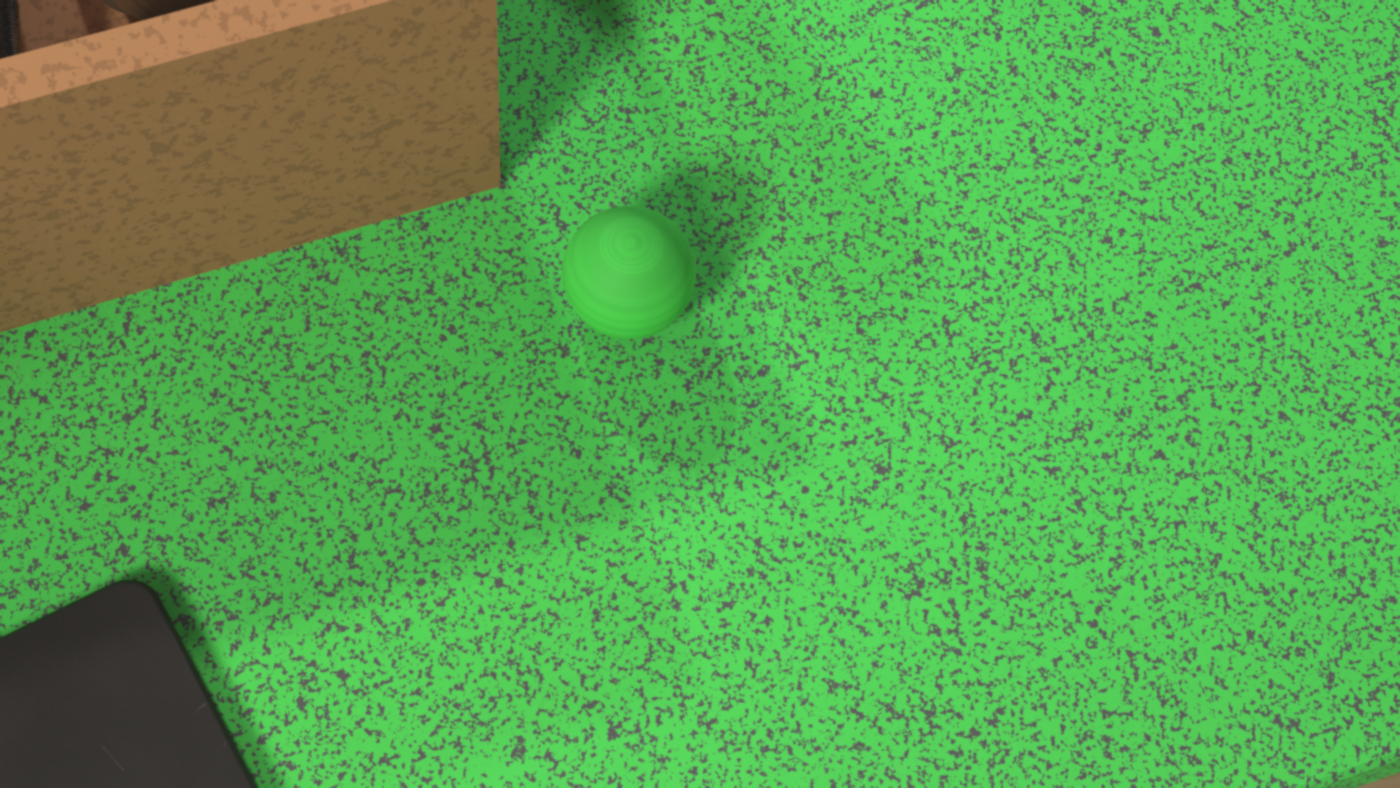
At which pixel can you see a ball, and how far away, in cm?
(628, 272), 71.7 cm

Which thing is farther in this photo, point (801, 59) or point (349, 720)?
point (801, 59)

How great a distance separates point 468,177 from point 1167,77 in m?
0.229

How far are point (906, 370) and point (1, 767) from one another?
286 mm

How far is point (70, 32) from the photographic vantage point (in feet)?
2.548

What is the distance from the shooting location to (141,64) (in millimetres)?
640

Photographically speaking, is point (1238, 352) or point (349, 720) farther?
point (1238, 352)

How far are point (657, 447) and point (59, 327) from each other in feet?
0.598

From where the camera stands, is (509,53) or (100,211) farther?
(509,53)

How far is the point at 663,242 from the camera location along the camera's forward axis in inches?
28.41

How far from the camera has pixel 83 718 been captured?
2.244 feet

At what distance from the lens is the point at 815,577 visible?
723mm

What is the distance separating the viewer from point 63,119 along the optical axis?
2.125 feet

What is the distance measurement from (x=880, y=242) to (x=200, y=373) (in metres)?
0.211

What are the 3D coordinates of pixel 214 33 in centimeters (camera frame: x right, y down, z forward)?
(-12.7, -9.4, 64.5)

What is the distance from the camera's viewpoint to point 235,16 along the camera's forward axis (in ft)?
2.125

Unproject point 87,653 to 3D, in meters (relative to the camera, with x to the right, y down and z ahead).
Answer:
(-0.171, 0.073, 0.692)

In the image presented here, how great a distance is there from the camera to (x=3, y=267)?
0.704 meters
